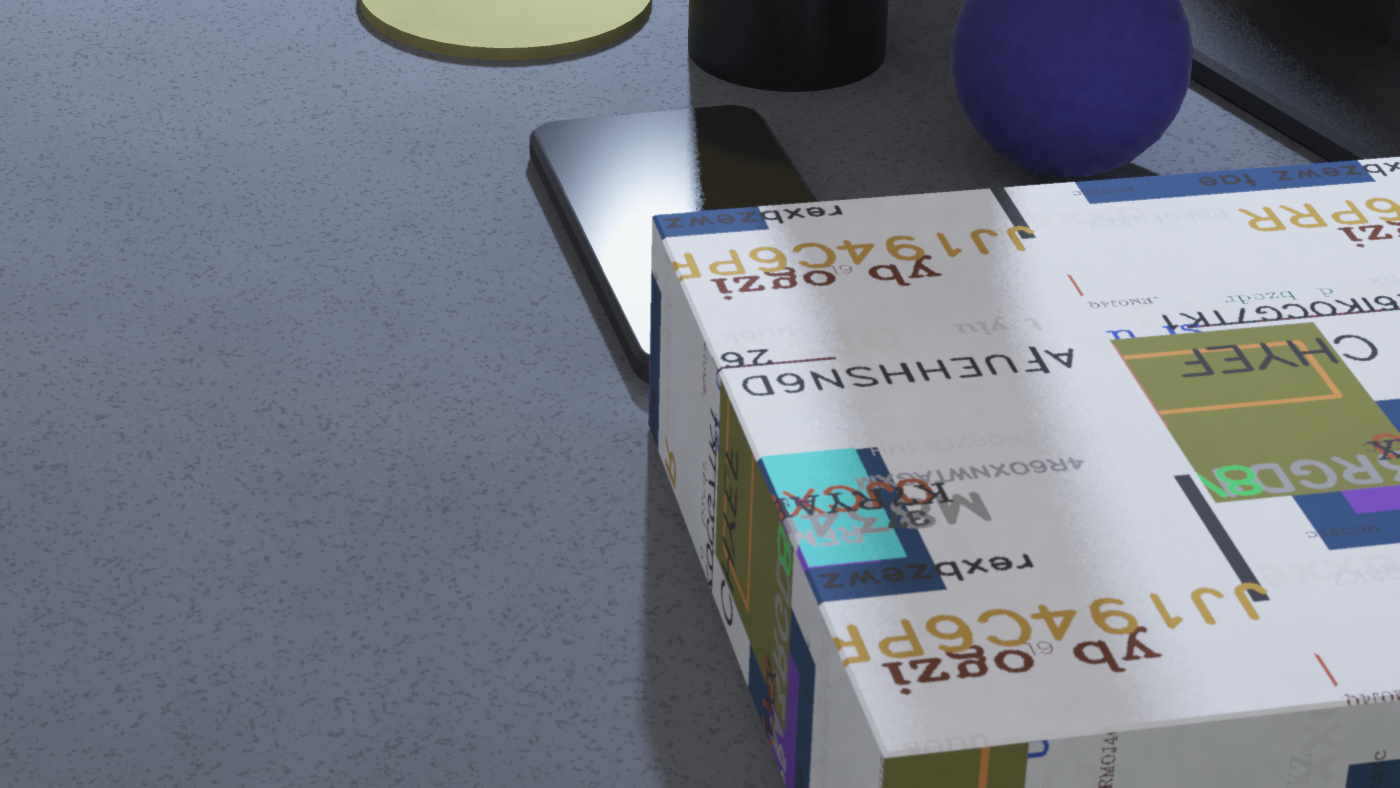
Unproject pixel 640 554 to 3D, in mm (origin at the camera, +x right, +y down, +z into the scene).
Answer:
(-13, 36, 706)

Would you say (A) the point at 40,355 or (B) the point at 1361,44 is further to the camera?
(B) the point at 1361,44

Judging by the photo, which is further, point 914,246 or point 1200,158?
point 1200,158

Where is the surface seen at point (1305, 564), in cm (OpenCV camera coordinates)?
(11.7, 3.3, 60.4)

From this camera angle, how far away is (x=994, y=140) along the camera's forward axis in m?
0.858

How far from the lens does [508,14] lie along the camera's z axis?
3.127 feet

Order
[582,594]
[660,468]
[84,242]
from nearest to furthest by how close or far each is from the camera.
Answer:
1. [582,594]
2. [660,468]
3. [84,242]

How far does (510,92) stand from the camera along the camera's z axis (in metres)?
0.915

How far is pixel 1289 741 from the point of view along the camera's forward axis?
567 mm

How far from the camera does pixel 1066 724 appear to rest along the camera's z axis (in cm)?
55.8

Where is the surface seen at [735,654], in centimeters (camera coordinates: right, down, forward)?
(0.8, 5.6, 67.4)

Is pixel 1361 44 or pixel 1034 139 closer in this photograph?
pixel 1034 139

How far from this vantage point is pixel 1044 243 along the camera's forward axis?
71.6cm

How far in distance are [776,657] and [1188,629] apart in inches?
3.54

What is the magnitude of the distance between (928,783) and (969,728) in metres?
0.012

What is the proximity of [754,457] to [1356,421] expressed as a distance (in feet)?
0.417

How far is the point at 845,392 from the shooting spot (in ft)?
2.153

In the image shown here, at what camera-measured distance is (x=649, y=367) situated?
745 mm

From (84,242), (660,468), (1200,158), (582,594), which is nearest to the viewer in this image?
(582,594)

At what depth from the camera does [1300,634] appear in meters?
0.583

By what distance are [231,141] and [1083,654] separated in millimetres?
387

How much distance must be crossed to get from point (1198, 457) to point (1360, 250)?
105 mm

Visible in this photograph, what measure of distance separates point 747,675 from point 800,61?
29.9 centimetres
